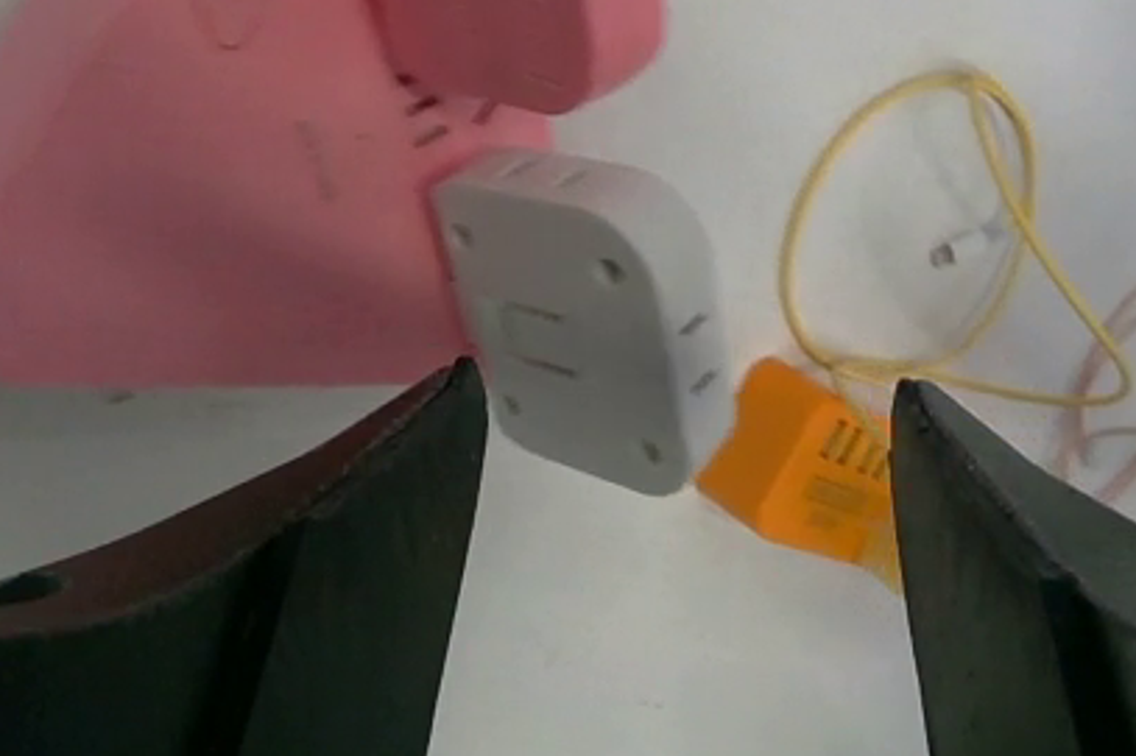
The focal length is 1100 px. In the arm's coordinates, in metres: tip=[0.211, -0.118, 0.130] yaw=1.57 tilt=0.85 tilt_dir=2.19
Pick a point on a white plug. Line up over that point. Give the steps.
White plug: pixel (573, 316)
Spot straight below the gripper: (400, 222)
Gap right in the image ≈ 0.016 m
Gap up in the image ≈ -0.013 m
Image right, in the arm's axes = (cos(yaw), sin(yaw)) = (cos(1.57), sin(1.57)) = (0.001, 1.000)
Image up, in the arm's axes = (-sin(yaw), cos(yaw)) = (-1.000, 0.001)
Move = gap right * image right + gap up * image up = 0.016 * (0.001, 1.000) + (-0.013) * (-1.000, 0.001) = (0.013, 0.016) m
New position = tip + move = (0.211, -0.118) + (0.013, 0.016) = (0.224, -0.102) m
Length of the move = sqrt(0.013^2 + 0.016^2) = 0.021 m
Already lined up (within 0.02 m)? 0.021 >= 0.02, so no
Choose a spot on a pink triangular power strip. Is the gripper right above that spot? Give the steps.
Pink triangular power strip: pixel (149, 149)
Spot straight below the gripper: (400, 222)
Gap right in the image ≈ -0.041 m
Gap up in the image ≈ 0.024 m
Image right, in the arm's axes = (cos(yaw), sin(yaw)) = (cos(1.57), sin(1.57)) = (0.001, 1.000)
Image up, in the arm's axes = (-sin(yaw), cos(yaw)) = (-1.000, 0.001)
Move = gap right * image right + gap up * image up = -0.041 * (0.001, 1.000) + 0.024 * (-1.000, 0.001) = (-0.024, -0.041) m
New position = tip + move = (0.211, -0.118) + (-0.024, -0.041) = (0.187, -0.159) m
Length of the move = sqrt((-0.024)^2 + (-0.041)^2) = 0.048 m
Lined up (within 0.02 m)? 0.048 >= 0.02, so no
